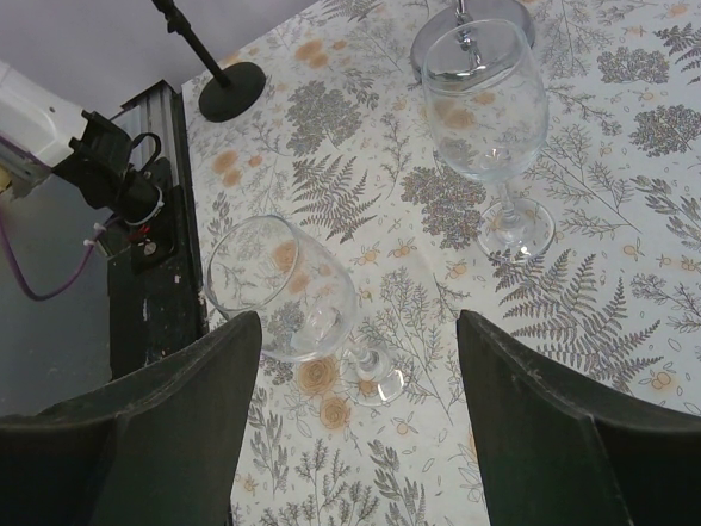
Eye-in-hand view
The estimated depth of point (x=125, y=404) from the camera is 7.7 cm.
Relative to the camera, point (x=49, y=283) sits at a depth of 69.1 cm.
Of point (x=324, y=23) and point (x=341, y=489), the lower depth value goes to point (x=341, y=489).
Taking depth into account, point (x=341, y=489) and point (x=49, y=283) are 55.6 cm apart.
